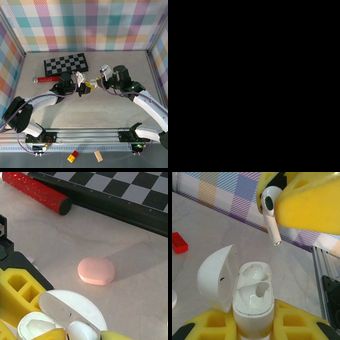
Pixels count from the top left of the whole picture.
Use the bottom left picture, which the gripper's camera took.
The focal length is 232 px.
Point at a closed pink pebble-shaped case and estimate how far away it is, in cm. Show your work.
Location: (96, 271)
Opposite edges: (77, 270), (115, 272)
Size in pixels = sqrt((115 - 77)^2 + (272 - 270)^2) = 38 px
True size ≈ 6.0 cm
Depth = focal length * true size / size in pixels = 232 * 6.0 / 38 = 36.6 cm
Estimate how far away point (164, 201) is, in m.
0.401
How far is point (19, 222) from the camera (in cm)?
48.6
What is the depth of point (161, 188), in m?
0.418
